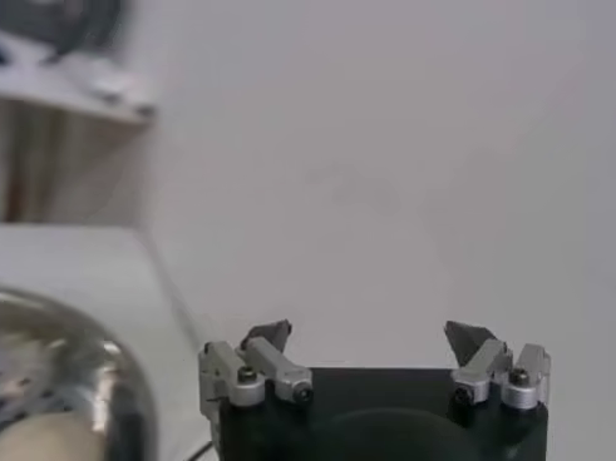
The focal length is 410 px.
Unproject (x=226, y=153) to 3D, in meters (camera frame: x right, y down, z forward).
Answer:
(-0.120, -0.115, 0.631)

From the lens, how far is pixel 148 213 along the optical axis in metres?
0.838

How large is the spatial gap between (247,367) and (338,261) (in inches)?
11.99

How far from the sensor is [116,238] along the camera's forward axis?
0.825 metres

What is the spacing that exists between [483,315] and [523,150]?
0.134 meters

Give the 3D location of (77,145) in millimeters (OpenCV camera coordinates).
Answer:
(-606, -224, 1148)

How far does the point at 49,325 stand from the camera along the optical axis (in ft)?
1.203

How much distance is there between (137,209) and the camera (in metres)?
0.880

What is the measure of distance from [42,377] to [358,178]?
1.090 ft

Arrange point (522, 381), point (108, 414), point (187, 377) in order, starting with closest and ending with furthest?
point (522, 381) → point (108, 414) → point (187, 377)

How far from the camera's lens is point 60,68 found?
83.5cm

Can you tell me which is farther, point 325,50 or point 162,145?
point 162,145

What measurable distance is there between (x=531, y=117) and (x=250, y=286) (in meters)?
0.411

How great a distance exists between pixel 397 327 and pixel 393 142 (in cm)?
17.9

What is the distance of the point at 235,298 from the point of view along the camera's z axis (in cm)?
60.8

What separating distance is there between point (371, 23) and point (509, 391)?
390 millimetres

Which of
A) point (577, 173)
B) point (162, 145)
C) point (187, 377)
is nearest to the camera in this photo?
point (577, 173)

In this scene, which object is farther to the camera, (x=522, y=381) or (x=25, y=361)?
(x=25, y=361)

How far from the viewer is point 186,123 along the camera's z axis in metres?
0.730

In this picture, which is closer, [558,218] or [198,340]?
[558,218]

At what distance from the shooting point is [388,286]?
1.295ft

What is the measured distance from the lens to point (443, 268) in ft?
1.145

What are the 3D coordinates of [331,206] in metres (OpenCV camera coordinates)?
(0.028, -0.027, 0.457)
